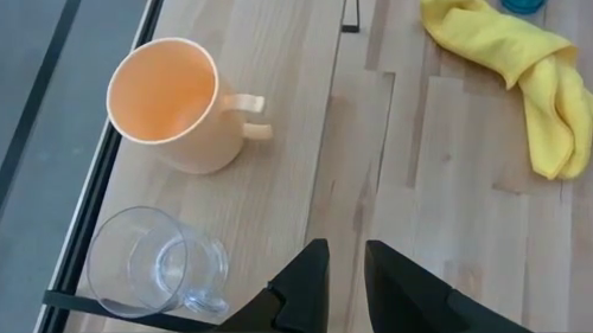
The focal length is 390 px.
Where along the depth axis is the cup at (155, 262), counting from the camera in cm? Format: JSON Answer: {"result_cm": 33.4}
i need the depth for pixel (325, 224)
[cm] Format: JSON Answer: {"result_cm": 46.7}
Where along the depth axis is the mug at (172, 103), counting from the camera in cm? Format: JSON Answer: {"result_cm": 32.5}
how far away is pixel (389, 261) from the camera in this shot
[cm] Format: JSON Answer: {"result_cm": 8.7}
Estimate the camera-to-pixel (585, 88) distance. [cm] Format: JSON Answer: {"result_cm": 46.2}
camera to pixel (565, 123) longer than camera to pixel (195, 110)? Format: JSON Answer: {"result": true}
